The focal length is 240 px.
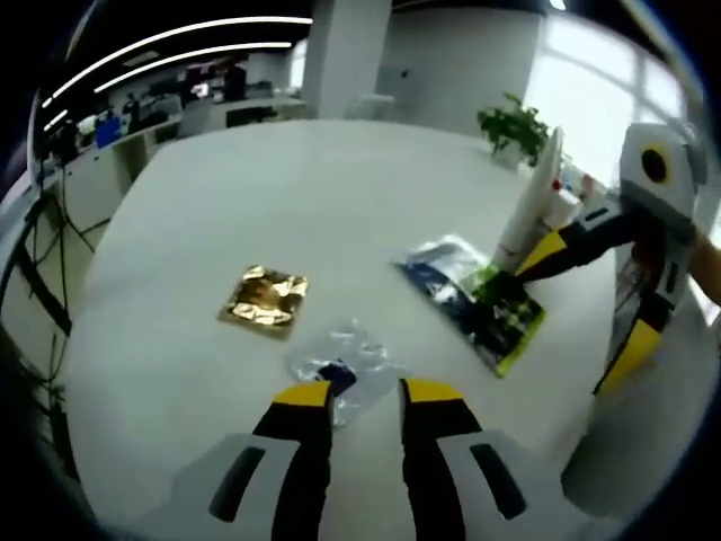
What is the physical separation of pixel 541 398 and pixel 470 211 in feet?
1.05

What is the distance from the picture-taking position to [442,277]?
0.24 meters

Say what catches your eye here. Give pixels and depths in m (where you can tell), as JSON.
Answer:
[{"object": "white tube", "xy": [535, 203], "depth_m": 0.196}, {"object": "gold sachet", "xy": [267, 298], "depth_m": 0.189}, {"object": "potted plant", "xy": [513, 124], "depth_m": 0.720}, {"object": "white table", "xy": [282, 203], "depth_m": 0.307}, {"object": "clear sachet", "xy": [338, 365]}, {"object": "green-and-black pouch", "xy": [479, 298], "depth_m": 0.222}]

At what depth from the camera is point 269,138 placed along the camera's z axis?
58.9cm

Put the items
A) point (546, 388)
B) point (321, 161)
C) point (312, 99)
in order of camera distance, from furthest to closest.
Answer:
point (312, 99), point (321, 161), point (546, 388)

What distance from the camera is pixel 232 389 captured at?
5.06 inches

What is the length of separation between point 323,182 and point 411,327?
28.8 centimetres

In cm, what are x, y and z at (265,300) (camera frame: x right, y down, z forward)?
(-8.4, 2.5, 18.7)

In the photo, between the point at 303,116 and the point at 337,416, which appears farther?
the point at 303,116

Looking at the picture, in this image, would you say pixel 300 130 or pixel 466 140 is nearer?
pixel 300 130

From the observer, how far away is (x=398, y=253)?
0.855 ft

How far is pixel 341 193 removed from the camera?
350 millimetres

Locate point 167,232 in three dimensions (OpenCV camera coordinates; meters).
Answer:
(-0.259, -0.048, 0.230)

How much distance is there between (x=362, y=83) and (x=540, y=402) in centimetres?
318.6

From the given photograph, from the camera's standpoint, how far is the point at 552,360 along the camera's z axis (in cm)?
17.6

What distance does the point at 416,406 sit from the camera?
82 mm

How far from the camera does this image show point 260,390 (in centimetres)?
13.4

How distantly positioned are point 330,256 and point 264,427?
0.19 metres
